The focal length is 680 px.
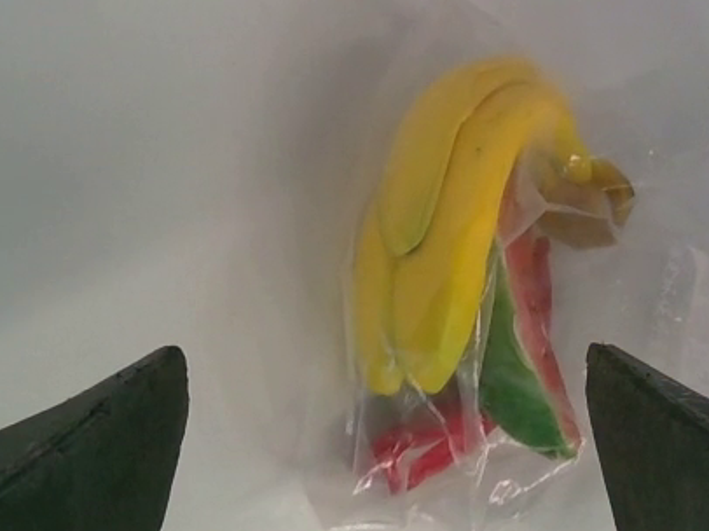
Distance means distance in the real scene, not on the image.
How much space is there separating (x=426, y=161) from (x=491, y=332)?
7.2 cm

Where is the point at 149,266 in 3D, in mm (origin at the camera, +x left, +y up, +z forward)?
(76, 0, 258)

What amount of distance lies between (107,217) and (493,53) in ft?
0.751

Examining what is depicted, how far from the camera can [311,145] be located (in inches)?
11.94

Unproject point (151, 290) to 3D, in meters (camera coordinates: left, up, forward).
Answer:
(0.075, -0.010, 0.257)

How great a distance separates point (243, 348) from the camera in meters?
0.270

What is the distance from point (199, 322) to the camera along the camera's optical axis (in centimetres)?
26.3

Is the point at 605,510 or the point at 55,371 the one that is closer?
the point at 55,371

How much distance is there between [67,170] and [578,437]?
0.228 m

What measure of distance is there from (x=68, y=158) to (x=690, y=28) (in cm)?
44.6

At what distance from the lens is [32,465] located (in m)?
0.087

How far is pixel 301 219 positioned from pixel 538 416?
0.129 metres

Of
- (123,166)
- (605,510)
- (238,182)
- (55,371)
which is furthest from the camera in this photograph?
(605,510)

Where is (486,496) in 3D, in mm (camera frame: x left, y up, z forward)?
(-62, -109, 315)

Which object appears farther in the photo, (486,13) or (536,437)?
(486,13)

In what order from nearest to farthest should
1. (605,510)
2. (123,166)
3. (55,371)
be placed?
(55,371)
(123,166)
(605,510)

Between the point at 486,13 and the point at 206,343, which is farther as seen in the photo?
the point at 486,13

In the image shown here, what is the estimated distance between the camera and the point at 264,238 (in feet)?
0.930

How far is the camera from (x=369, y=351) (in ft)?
0.884

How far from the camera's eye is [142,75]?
0.270 m

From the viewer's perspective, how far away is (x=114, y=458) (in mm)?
111

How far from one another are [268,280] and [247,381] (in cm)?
4.2

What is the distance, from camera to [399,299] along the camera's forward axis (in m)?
0.255
